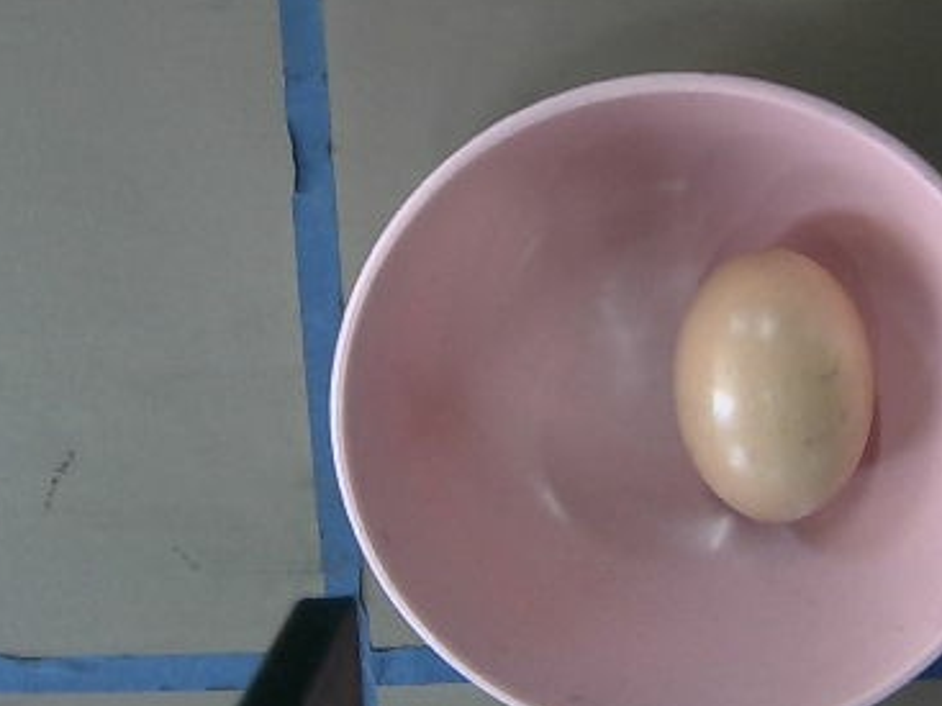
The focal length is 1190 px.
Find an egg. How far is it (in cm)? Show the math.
Position in the image: (773, 358)
Edge pixels: (772, 250), (772, 522)
Size in the image = 522 - 250 = 272 px
True size ~ 5.8 cm
Depth = focal length * true size / size in the image = 1190 * 5.8 / 272 = 25.4 cm
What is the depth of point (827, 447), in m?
0.244
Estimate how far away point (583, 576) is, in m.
0.265
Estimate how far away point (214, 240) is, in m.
0.279
